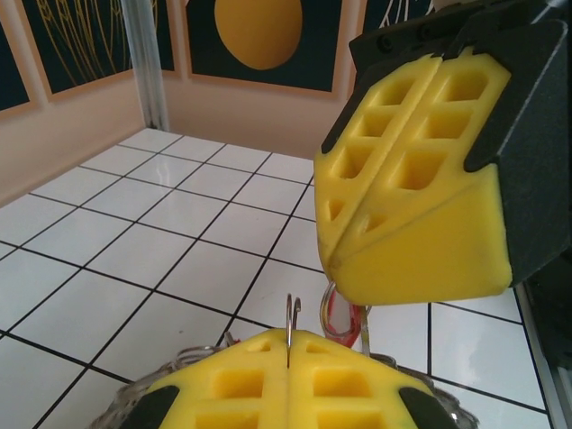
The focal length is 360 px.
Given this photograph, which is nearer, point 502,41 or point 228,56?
point 502,41

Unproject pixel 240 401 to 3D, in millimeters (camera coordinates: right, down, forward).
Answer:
(-8, 32, 60)

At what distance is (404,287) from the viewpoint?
82 mm

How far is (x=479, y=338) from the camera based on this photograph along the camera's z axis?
0.37 m

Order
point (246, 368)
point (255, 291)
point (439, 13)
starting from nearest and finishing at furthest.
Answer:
point (246, 368), point (439, 13), point (255, 291)

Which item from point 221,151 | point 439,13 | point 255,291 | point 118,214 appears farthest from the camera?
point 221,151

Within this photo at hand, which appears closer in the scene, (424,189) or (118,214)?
(424,189)

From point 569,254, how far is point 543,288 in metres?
0.05

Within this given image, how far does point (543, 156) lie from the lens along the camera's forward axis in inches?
3.07

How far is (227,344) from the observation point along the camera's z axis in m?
0.35

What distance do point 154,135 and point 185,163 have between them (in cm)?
15.1

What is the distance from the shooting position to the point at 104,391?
11.94 inches

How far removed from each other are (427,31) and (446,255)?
77 mm

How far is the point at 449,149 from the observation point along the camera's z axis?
76 mm

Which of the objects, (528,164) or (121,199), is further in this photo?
(121,199)

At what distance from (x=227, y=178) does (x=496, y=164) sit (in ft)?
1.86

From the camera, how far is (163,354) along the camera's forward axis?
33.6 centimetres

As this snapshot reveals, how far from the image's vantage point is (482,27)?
9.0cm

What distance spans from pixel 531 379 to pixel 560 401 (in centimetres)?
2.5

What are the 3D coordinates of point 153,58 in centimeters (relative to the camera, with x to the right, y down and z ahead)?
(-28.4, -33.5, 76.1)

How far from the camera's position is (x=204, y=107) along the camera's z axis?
797 mm

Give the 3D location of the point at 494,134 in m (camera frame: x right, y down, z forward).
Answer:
(0.041, -0.016, 0.071)

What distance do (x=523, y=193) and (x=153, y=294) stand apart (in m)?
0.39
